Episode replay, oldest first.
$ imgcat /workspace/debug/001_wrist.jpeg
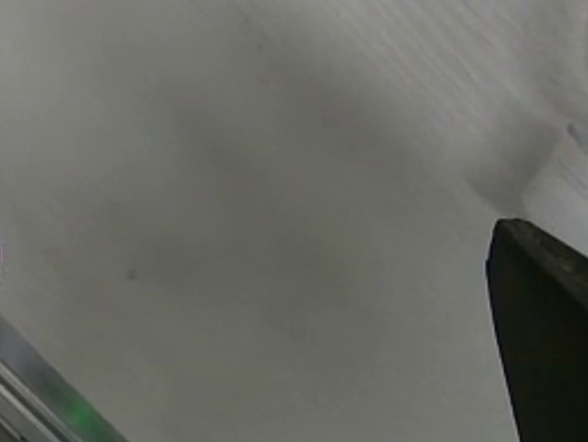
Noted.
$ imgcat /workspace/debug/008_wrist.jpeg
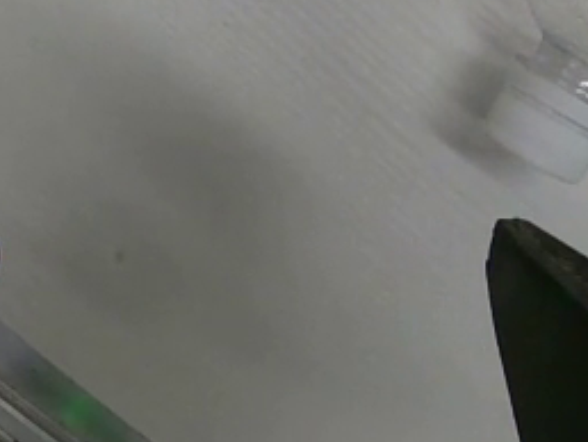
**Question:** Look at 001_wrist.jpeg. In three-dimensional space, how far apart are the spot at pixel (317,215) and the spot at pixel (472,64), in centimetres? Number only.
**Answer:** 6.2

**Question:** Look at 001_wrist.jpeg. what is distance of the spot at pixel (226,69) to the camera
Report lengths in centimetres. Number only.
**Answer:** 25.1

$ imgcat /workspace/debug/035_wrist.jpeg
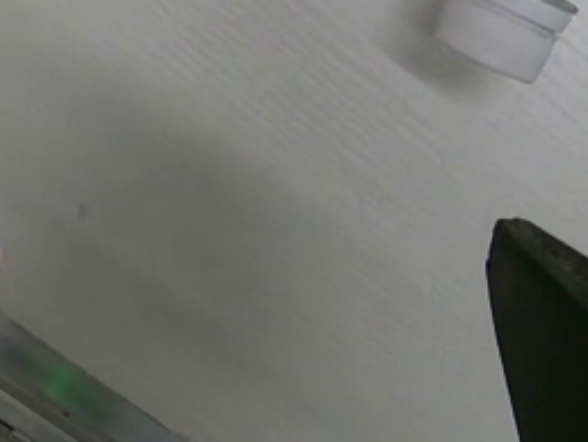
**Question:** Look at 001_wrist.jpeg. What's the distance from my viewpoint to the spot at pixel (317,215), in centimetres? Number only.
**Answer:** 26.1

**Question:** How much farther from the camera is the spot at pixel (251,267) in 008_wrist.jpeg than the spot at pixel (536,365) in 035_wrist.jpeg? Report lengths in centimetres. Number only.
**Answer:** 16.4

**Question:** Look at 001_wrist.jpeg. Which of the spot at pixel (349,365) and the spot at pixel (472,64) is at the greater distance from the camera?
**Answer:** spot at pixel (349,365)

